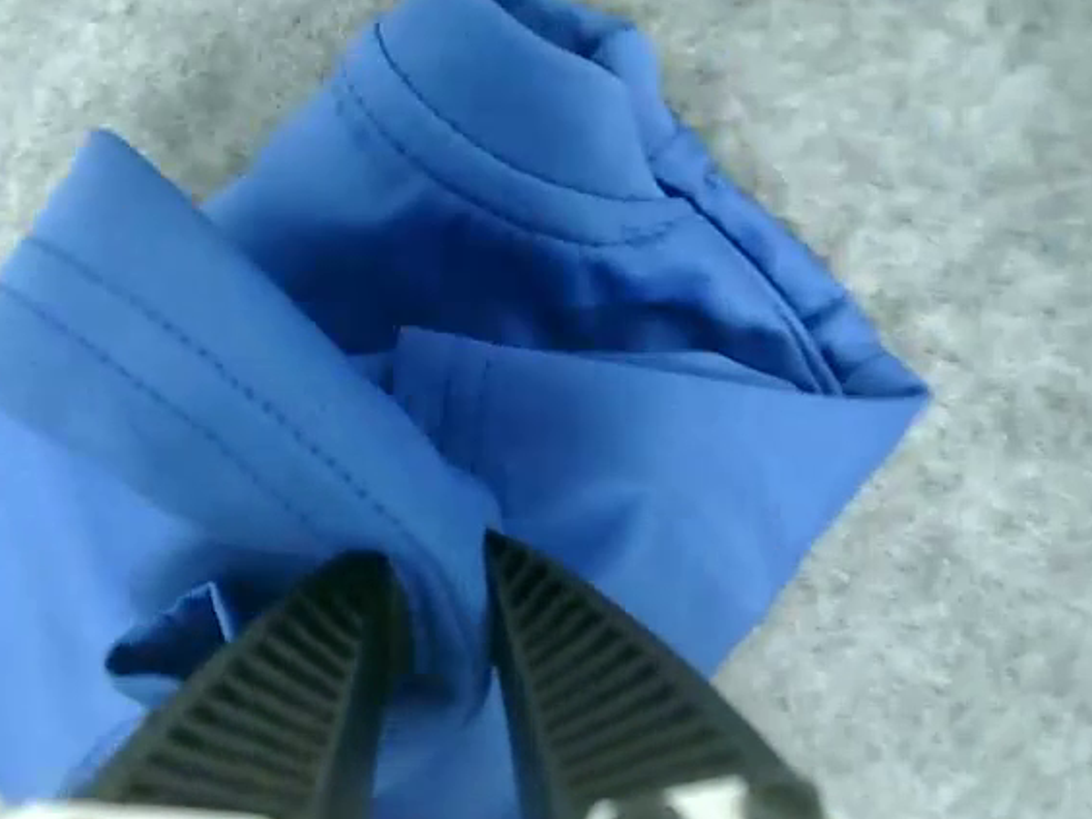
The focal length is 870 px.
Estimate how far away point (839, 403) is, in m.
0.14
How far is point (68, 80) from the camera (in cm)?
17.4
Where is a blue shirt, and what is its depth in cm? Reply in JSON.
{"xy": [657, 454], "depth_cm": 14.6}
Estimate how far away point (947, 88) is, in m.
0.16
